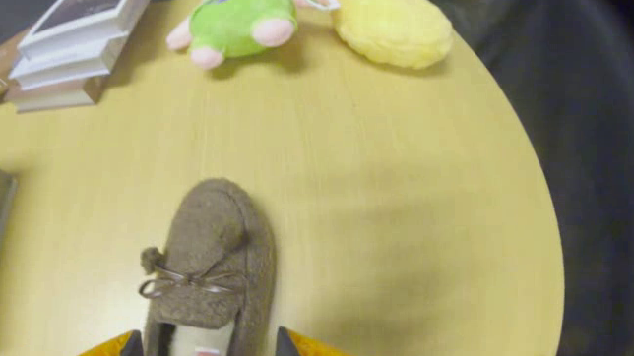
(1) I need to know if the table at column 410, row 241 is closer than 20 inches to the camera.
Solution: Yes.
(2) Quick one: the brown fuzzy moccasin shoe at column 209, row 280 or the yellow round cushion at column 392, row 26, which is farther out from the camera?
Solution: The yellow round cushion.
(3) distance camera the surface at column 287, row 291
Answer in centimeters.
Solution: 25.9 centimeters.
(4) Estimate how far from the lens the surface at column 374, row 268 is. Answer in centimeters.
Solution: 28.0 centimeters.
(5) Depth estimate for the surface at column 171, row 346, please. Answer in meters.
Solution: 0.188 meters.
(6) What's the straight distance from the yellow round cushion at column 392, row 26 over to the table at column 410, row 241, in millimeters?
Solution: 287 millimeters.
